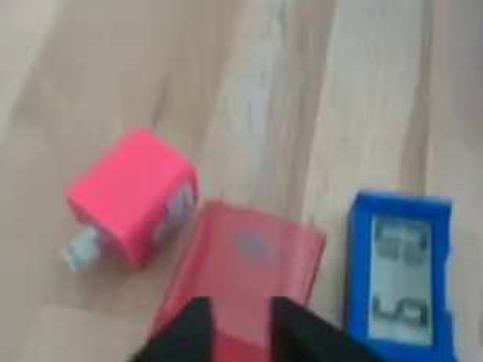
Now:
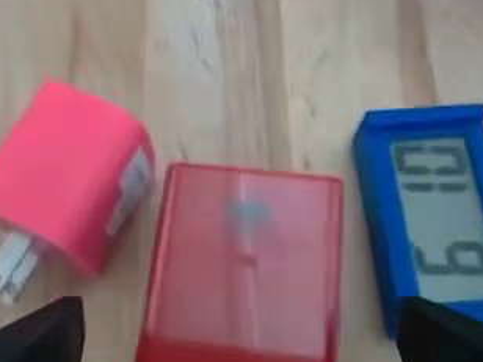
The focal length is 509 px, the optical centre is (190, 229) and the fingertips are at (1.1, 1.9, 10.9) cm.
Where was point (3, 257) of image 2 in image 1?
[81, 239]
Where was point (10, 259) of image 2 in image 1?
[84, 242]
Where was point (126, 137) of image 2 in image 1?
[180, 176]
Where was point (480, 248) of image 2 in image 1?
[424, 307]
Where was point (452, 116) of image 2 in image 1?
[424, 207]
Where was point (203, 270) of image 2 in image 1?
[213, 277]
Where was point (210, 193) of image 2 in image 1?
[231, 227]
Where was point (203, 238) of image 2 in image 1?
[219, 258]
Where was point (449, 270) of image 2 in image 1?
[396, 318]
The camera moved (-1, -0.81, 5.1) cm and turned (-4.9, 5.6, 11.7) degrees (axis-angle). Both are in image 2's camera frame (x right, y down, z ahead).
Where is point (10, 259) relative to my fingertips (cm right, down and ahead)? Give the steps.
In image 1: (84, 242)
Lens distortion: small
With the camera's turn undone = (84, 242) rotated by (4.9, -5.6, -11.7) degrees = (32, 225)
Disparity in y = 225 − 259 = -34 px
Pixels from centre = 225 − 229 = -4 px
Depth = (focal length × move down − pixels from centre × move ahead) / disparity = (509 × (-0.81) − (-4) × 5.1) / (-34) = (-412.29 − (-20.4)) / (-34) = -391.89 / (-34) = 11.5 cm
Right of the camera = (x − centre x) × depth / focal length = (10 − 190) × 11.5 / 509 = -4.1 cm
Down from the camera = (y − centre y) × depth / focal length = (259 − 229) × 11.5 / 509 = 0.7 cm
Offset = (right, down, depth) − fingertips = (-4.1, 0.7, 11.5) − (1.1, 1.9, 10.9) = (-5.2, -1.2, 0.6) cm
Between the fingers? no
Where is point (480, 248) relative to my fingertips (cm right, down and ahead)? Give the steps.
In image 1: (424, 307)
Lens distortion: small
With the camera's turn undone = (424, 307) rotated by (4.9, -5.6, -11.7) degrees = (371, 219)
Disparity in x = 371 − 480 = -109 px
Pixels from centre = 371 − 190 = 181 px
Depth = (focal length × move right − pixels from centre × move ahead) / disparity = (509 × (-1) − 181 × 5.1) / (-109) = (-509 − 923.1) / (-109) = -1432.1 / (-109) = 13.1 cm
Right of the camera = (x − centre x) × depth / focal length = (480 − 190) × 13.1 / 509 = 7.5 cm
Down from the camera = (y − centre y) × depth / focal length = (248 − 229) × 13.1 / 509 = 0.5 cm
Offset = (right, down, depth) − fingertips = (7.5, 0.5, 13.1) − (1.1, 1.9, 10.9) = (6.4, -1.4, 2.2) cm
Between the fingers? no
